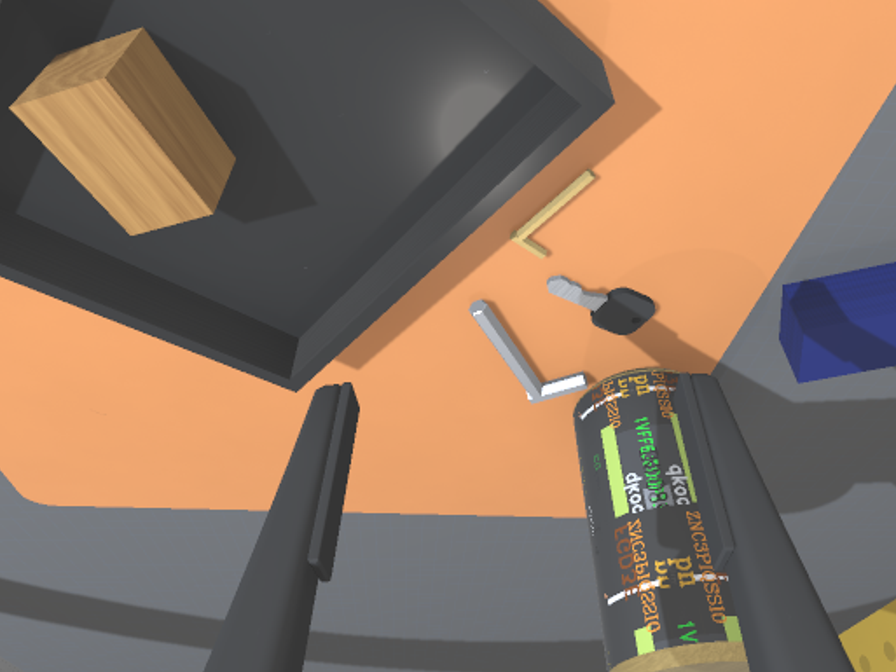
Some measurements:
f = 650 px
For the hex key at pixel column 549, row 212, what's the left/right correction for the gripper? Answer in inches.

right by 0.5 inches

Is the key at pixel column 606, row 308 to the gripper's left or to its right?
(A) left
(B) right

B

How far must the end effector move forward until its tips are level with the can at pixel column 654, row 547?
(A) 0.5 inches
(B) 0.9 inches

A

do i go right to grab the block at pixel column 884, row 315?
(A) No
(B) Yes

B

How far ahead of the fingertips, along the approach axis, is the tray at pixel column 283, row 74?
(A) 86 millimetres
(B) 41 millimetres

A

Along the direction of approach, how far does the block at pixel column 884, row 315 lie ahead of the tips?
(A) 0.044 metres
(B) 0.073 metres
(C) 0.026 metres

B

